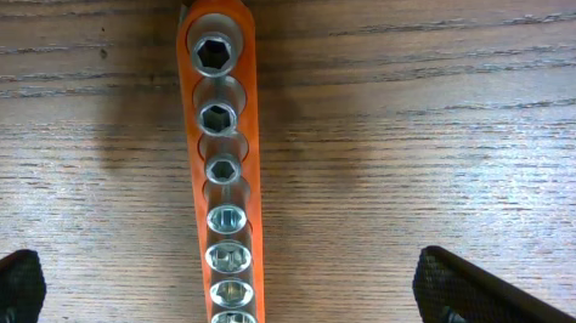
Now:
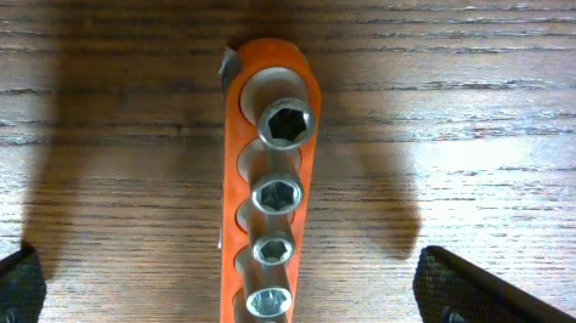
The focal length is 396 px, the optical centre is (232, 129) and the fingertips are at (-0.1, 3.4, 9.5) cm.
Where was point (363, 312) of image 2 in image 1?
[339, 253]
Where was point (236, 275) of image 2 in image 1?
[205, 202]
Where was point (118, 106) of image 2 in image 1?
[100, 60]
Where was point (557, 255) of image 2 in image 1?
[520, 195]
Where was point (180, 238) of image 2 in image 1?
[164, 178]
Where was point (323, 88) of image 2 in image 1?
[267, 34]
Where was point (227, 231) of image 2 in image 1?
[193, 162]
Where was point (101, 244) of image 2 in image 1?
[99, 185]
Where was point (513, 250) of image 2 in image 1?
[475, 190]
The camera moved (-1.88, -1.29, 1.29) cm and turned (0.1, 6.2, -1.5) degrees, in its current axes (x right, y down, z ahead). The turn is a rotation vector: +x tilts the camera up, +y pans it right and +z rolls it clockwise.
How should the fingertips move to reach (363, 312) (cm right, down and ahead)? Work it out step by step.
Match in image 1: (339, 253)
Lens distortion: small
Corrected for the turn = (339, 253) rotated by (-0.1, -6.2, 1.5) degrees = (291, 253)
Parallax in x = 291 - 363 = -72 px
Pixels from centre = 291 - 232 = 59 px
Depth = (focal length · move right - pixels from centre · move ahead) / parallax = (396 · (-1.88) - 59 · 1.29) / (-72) = (-744.48 - 76.11) / (-72) = -820.59 / (-72) = 11.4 cm
Right of the camera = (x - centre x) · depth / focal length = (363 - 232) · 11.4 / 396 = 3.8 cm
Down from the camera = (y - centre y) · depth / focal length = (312 - 129) · 11.4 / 396 = 5.3 cm
Offset = (right, down, depth) - fingertips = (3.8, 5.3, 11.4) - (-0.1, 3.4, 9.5) = (3.9, 1.9, 1.9) cm
Would closing now pinch that exact spot? no
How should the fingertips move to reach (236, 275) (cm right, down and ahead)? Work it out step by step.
Match in image 1: (205, 202)
Lens distortion: small
Corrected for the turn = (205, 202) rotated by (-0.1, -6.2, 1.5) degrees = (159, 202)
Parallax in x = 159 - 236 = -77 px
Pixels from centre = 159 - 232 = -73 px
Depth = (focal length · move right - pixels from centre · move ahead) / parallax = (396 · (-1.88) - (-73) · 1.29) / (-77) = (-744.48 - (-94.17)) / (-77) = -650.31 / (-77) = 8.4 cm
Right of the camera = (x - centre x) · depth / focal length = (236 - 232) · 8.4 / 396 = 0.1 cm
Down from the camera = (y - centre y) · depth / focal length = (275 - 129) · 8.4 / 396 = 3.1 cm
Offset = (right, down, depth) - fingertips = (0.1, 3.1, 8.4) - (-0.1, 3.4, 9.5) = (0.2, -0.3, -1.1) cm
Would closing now pinch that exact spot? yes
